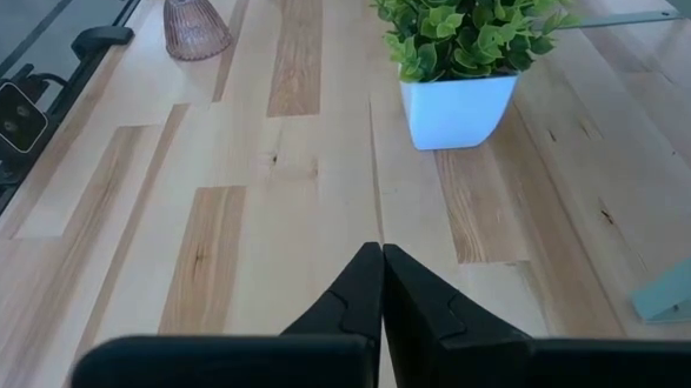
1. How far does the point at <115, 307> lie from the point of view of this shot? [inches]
Approximately 8.7in.
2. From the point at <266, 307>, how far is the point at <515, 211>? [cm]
Just about 16.6cm.
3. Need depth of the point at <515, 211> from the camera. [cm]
Maybe 24.6cm.
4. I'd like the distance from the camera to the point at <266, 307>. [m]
Its depth is about 0.217m.
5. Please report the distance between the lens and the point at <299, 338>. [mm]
The depth is 36mm.
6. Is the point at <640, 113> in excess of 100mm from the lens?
Yes
